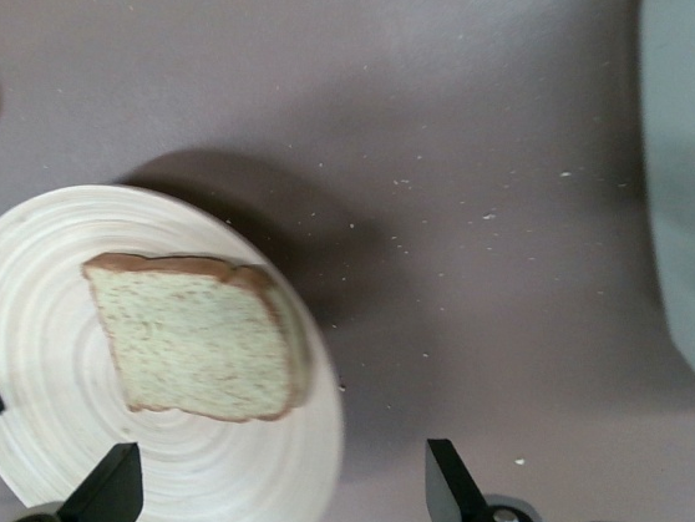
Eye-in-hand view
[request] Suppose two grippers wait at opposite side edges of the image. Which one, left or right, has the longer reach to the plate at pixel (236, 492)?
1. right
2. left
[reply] 1.
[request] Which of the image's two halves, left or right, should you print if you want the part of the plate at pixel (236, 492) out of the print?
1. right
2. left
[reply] 1.
